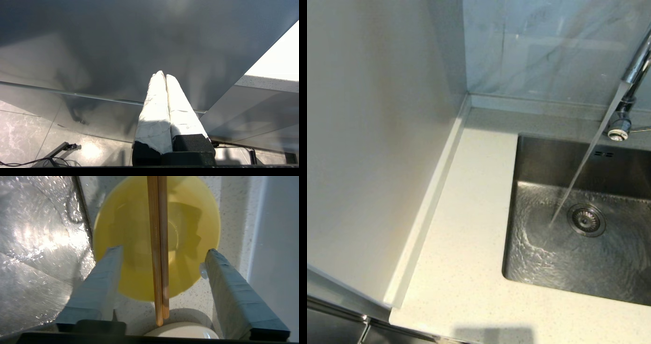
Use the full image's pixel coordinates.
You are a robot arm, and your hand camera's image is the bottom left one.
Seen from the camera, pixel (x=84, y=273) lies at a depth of 34cm.
